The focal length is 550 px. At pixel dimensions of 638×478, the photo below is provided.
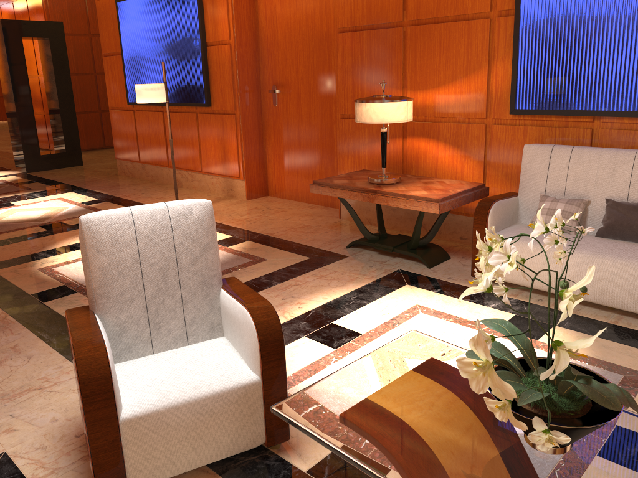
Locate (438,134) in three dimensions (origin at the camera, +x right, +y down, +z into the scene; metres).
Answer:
(1.02, -0.71, 4.70)

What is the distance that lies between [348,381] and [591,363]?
1.65m

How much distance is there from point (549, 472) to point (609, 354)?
1788mm

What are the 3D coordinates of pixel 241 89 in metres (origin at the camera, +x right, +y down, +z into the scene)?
(-0.91, -1.50, 6.47)

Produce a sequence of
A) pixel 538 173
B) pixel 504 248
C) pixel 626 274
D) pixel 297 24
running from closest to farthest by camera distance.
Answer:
1. pixel 504 248
2. pixel 626 274
3. pixel 538 173
4. pixel 297 24

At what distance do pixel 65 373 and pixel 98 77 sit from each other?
1051 cm

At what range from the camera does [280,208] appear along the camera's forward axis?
6.30m

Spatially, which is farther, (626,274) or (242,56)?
(242,56)

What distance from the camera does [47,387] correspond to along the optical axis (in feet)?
9.07

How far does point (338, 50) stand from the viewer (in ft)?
17.3

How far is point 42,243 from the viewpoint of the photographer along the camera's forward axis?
5273 millimetres

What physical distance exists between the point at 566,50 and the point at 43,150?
11.9m

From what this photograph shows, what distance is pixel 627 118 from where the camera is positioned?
3.69 m

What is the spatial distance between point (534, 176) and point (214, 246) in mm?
2526

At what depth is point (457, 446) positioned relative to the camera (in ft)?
4.87

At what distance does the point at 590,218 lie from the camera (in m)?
3.67

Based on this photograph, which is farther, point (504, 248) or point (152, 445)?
point (152, 445)

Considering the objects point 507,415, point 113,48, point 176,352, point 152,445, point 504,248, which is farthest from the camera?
point 113,48

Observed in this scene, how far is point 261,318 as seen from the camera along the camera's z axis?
212cm

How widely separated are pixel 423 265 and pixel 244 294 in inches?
90.1

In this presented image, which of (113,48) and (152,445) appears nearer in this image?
(152,445)

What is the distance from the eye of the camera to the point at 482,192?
4.24 m

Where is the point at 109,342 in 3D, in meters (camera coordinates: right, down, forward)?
(-0.85, 0.51, 2.23)
